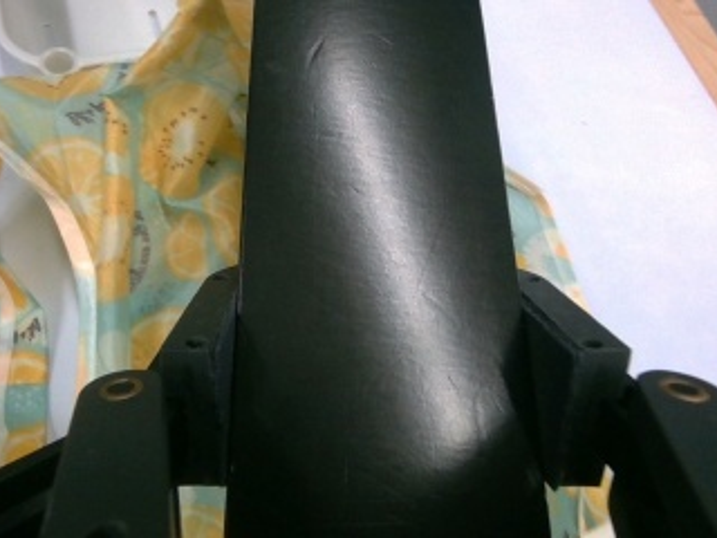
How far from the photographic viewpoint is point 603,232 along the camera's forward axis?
0.974 feet

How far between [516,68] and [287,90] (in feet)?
0.900

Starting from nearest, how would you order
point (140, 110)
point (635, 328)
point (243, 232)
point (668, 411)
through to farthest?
point (668, 411), point (243, 232), point (140, 110), point (635, 328)

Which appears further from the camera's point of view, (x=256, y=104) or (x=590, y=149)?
(x=590, y=149)

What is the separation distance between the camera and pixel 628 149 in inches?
12.77

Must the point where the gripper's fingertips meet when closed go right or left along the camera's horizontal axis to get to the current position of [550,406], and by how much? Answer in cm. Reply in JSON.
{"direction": "right", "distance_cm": 2.8}

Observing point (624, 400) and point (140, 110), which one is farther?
point (140, 110)

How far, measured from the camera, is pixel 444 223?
0.090 m

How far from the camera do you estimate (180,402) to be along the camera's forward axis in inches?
2.80

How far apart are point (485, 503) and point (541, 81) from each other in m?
0.312

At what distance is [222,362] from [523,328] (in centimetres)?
5.1

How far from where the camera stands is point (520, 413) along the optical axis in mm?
82

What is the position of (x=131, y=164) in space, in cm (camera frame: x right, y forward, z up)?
(-8.9, 18.5, 4.1)

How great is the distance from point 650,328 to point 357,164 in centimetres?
25.7

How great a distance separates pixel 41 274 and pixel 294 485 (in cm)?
19.1

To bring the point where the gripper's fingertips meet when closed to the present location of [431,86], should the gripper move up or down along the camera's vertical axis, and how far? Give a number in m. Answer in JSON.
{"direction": "up", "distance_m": 0.043}

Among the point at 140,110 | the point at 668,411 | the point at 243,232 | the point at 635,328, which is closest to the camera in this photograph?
the point at 668,411

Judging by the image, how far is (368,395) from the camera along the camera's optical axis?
0.080m

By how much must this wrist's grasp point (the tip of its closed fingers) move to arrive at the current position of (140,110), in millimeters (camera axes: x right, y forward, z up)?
(-89, 75, 69)

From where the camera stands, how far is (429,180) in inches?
3.63

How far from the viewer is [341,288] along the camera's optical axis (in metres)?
0.085

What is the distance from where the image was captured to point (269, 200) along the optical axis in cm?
8.9

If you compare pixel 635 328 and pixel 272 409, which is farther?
pixel 635 328

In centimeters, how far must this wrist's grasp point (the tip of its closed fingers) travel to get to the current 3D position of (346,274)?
2.8

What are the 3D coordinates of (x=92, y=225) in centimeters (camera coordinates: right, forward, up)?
(-10.4, 18.3, 1.7)

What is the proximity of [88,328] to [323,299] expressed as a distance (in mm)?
123

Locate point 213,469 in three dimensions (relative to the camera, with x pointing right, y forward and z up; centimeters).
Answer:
(-2.3, 7.5, -3.1)
